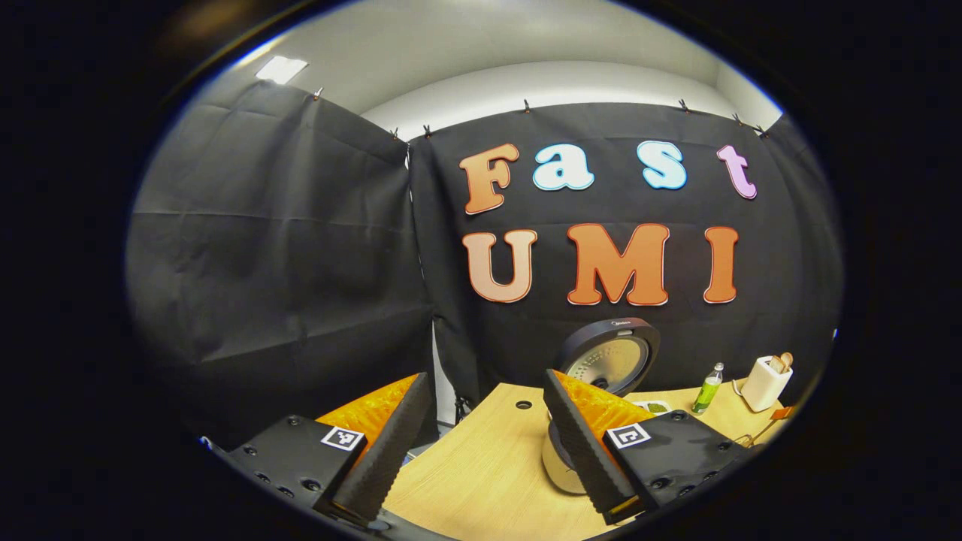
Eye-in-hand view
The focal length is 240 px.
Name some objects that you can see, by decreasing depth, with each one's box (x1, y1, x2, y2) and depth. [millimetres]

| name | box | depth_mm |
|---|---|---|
| orange letter | [462, 230, 537, 303] | 1006 |
| orange letter | [459, 144, 519, 215] | 950 |
| light blue letter | [533, 144, 594, 191] | 800 |
| orange letter | [567, 224, 670, 306] | 682 |
| light blue letter | [637, 141, 687, 189] | 610 |

